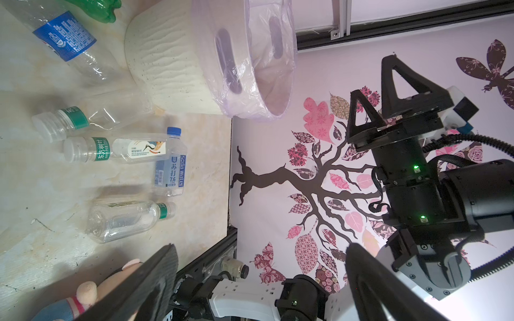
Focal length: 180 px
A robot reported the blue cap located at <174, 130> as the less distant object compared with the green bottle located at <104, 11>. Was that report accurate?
no
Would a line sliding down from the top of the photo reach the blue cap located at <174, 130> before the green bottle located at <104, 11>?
no
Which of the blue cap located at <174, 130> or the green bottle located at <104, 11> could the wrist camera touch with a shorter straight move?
the green bottle
